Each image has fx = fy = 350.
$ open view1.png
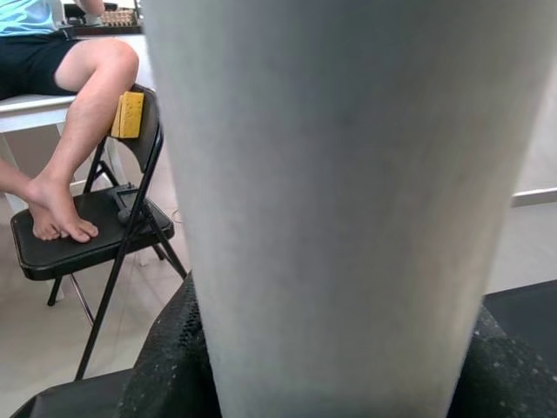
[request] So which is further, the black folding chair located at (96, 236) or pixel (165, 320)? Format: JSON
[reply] {"value": "black folding chair located at (96, 236)"}
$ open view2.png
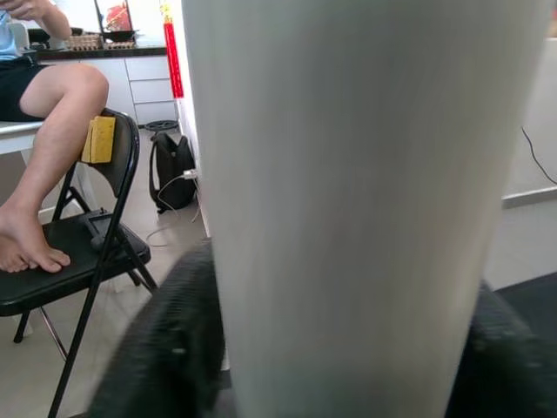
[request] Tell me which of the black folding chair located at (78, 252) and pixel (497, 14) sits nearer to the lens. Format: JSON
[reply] {"value": "pixel (497, 14)"}
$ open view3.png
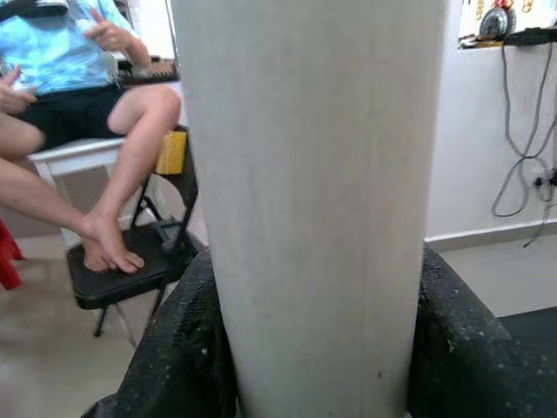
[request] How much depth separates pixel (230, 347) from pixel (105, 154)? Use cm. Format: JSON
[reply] {"value_cm": 91.7}
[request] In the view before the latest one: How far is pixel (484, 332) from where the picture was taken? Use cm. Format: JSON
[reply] {"value_cm": 6.1}
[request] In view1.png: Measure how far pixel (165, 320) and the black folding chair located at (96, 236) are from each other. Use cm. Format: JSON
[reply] {"value_cm": 86.1}
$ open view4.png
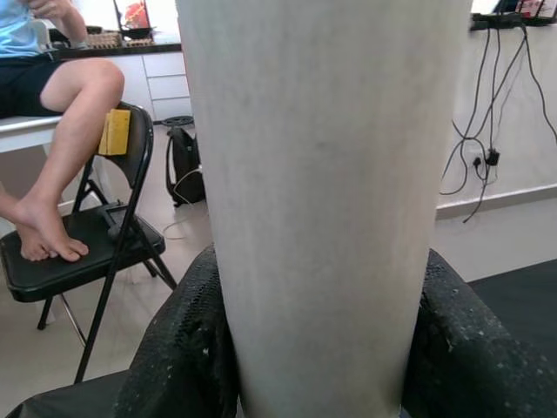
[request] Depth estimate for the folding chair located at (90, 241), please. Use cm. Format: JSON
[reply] {"value_cm": 86.2}
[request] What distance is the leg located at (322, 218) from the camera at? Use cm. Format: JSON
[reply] {"value_cm": 5.2}
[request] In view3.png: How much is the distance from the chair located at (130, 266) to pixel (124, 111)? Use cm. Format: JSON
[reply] {"value_cm": 43.6}
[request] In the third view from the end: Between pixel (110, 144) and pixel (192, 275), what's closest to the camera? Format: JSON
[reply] {"value": "pixel (192, 275)"}
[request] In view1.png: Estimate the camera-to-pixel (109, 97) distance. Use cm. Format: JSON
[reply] {"value_cm": 84.4}
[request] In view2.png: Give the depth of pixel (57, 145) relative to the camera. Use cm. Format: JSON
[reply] {"value_cm": 81.2}
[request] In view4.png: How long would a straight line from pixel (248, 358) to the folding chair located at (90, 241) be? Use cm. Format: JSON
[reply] {"value_cm": 92.2}
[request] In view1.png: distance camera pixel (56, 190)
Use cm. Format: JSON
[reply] {"value_cm": 80.7}
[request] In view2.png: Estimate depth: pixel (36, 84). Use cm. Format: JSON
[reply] {"value_cm": 87.8}
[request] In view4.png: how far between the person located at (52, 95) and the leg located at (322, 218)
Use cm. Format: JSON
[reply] {"value_cm": 107.4}
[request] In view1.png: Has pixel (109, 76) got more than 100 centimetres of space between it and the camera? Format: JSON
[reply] {"value": false}
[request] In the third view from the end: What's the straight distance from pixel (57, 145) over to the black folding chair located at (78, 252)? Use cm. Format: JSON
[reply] {"value_cm": 25.5}
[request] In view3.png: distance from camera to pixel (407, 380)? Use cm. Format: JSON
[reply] {"value_cm": 6.6}
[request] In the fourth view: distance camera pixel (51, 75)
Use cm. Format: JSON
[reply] {"value_cm": 91.4}
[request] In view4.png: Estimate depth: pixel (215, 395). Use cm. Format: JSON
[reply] {"value_cm": 6.1}
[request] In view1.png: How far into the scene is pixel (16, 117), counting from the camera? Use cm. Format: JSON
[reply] {"value_cm": 87.0}
